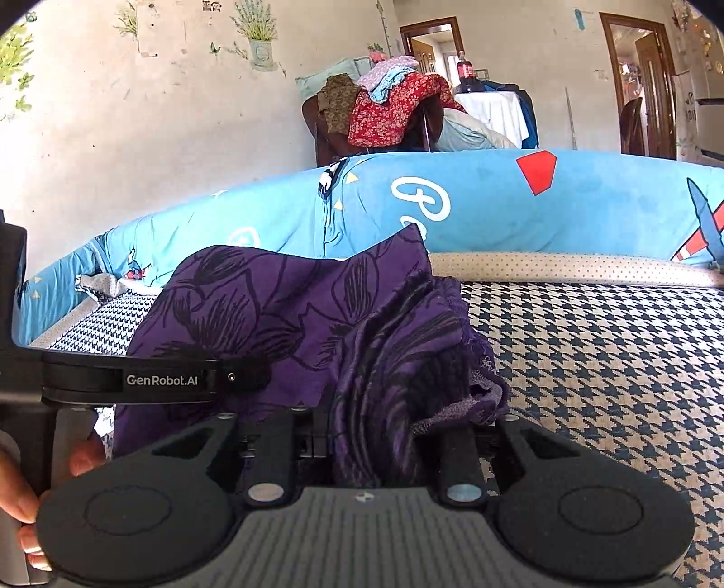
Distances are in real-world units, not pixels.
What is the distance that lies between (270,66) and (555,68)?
3429 mm

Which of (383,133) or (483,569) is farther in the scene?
(383,133)

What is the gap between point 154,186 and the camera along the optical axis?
0.984 metres

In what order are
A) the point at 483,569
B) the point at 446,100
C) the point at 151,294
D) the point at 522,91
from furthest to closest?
1. the point at 522,91
2. the point at 446,100
3. the point at 151,294
4. the point at 483,569

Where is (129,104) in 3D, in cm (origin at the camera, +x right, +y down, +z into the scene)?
(-82.5, -73.9, 79.7)

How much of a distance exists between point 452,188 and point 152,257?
0.702 m

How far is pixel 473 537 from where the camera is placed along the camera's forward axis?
0.147 ft

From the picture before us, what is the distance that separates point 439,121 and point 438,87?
6.41 inches

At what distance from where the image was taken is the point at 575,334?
1.024ft

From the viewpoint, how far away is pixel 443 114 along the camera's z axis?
1.210 m

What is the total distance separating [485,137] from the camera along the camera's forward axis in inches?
42.62

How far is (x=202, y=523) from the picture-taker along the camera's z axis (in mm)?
45

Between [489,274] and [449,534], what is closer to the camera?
[449,534]

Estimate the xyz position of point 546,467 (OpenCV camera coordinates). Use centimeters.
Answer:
(3.9, 3.3, 6.0)

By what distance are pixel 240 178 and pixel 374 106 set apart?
675 mm

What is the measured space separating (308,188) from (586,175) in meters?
0.438

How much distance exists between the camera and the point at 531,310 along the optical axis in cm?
36.5

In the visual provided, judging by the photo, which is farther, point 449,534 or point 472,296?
point 472,296

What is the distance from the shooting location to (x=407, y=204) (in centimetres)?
48.2

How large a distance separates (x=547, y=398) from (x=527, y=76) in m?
4.307

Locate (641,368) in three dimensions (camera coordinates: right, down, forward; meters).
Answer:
(0.270, 0.053, 0.243)

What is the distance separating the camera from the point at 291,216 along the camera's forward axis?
55.6 cm

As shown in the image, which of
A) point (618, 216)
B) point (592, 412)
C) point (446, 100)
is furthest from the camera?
point (446, 100)
